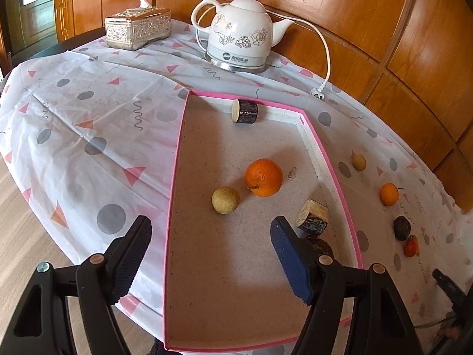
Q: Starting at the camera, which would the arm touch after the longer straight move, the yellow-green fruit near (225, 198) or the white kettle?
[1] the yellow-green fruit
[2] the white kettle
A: [2]
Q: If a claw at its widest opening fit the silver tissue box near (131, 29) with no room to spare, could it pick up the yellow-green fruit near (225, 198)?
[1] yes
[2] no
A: [1]
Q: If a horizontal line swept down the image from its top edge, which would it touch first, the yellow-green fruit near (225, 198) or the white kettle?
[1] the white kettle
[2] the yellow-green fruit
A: [1]
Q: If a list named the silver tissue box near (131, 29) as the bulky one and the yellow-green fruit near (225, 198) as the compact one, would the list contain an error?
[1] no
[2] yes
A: [1]
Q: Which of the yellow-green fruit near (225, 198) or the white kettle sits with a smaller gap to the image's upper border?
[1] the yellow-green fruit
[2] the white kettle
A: [2]
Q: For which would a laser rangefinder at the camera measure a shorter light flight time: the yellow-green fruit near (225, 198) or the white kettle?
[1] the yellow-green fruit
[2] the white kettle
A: [1]
